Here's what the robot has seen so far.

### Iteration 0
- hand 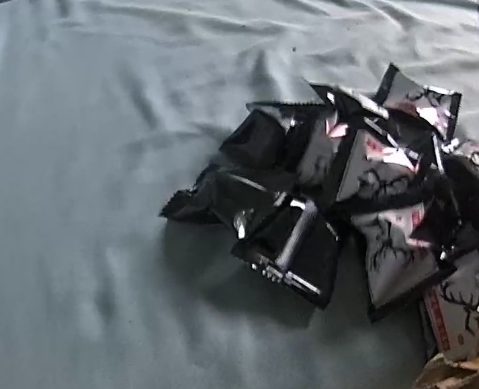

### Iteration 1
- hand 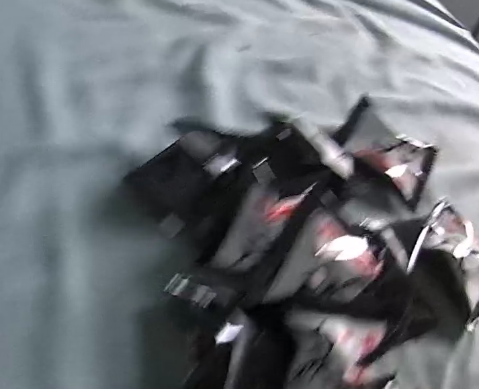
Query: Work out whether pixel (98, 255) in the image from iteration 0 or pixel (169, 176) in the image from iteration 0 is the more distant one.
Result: Pixel (169, 176) in the image from iteration 0.
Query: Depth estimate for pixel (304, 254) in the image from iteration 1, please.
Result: About 17.0 cm.
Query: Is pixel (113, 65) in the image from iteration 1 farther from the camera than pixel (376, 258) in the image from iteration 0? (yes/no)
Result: Yes.
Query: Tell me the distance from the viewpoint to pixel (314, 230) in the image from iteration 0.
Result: About 22.6 cm.
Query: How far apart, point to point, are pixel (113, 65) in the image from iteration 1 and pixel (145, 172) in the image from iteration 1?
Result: About 10.2 cm.
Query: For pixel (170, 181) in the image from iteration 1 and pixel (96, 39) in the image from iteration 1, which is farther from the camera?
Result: Pixel (96, 39) in the image from iteration 1.
